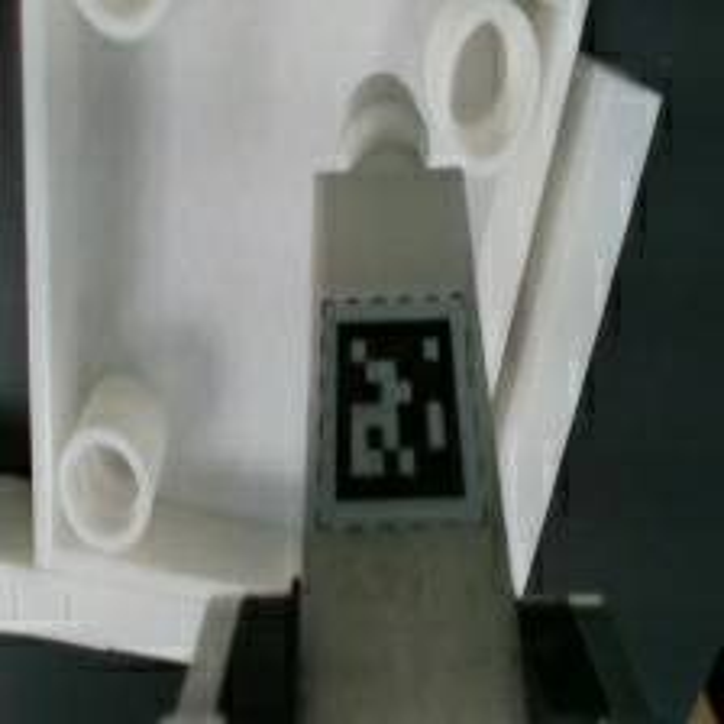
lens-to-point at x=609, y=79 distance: 16.7 cm
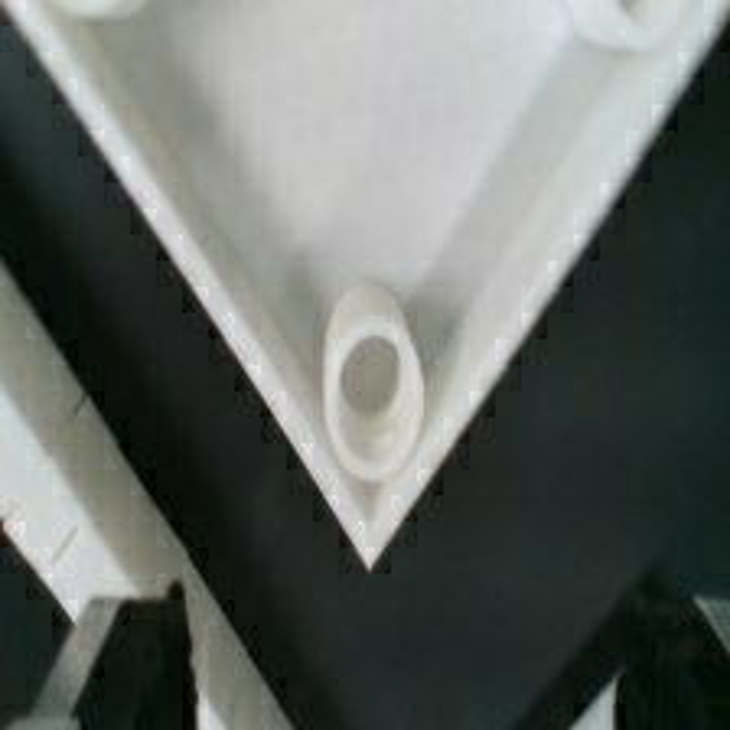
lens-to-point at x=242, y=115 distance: 17.5 cm
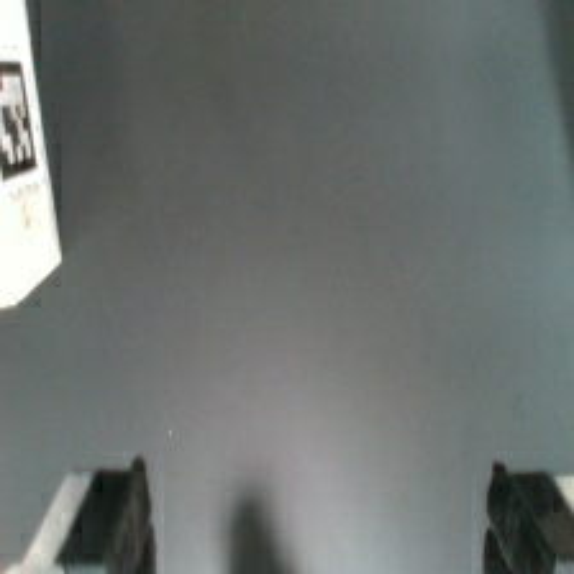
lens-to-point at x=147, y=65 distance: 14.6 cm
